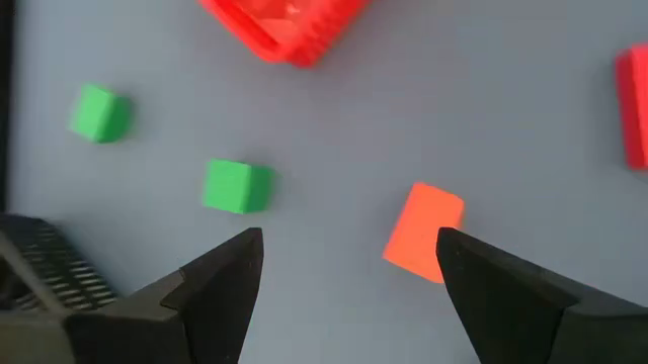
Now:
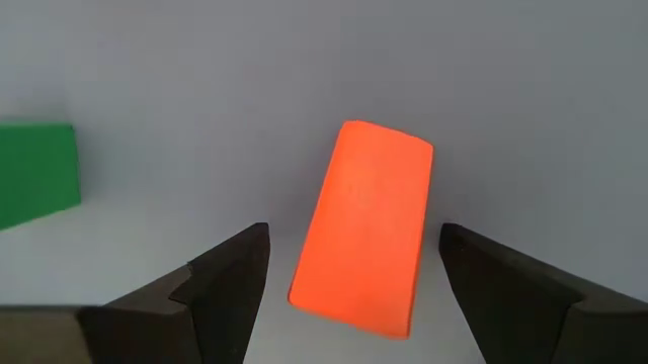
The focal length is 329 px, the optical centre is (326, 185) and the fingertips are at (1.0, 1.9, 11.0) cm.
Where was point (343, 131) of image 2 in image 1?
[413, 191]
